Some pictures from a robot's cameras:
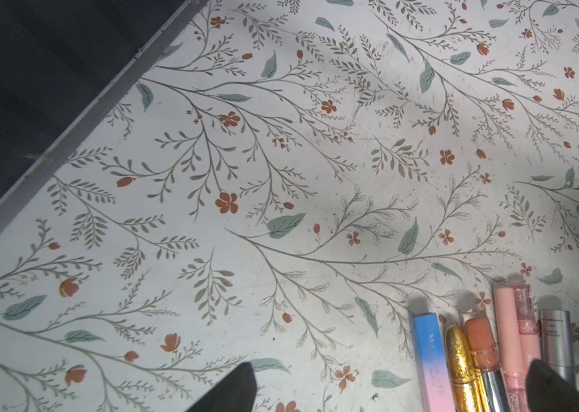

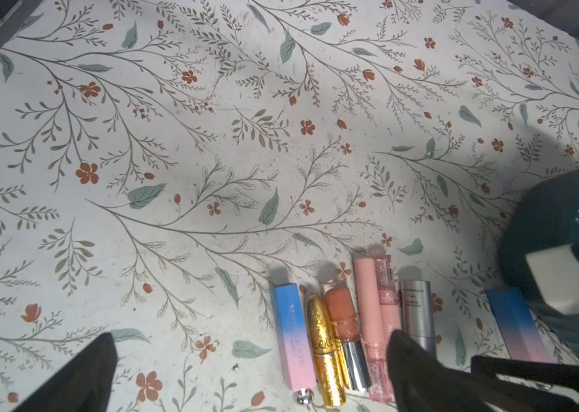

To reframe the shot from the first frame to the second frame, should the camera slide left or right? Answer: right
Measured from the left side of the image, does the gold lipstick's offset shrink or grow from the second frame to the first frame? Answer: grow
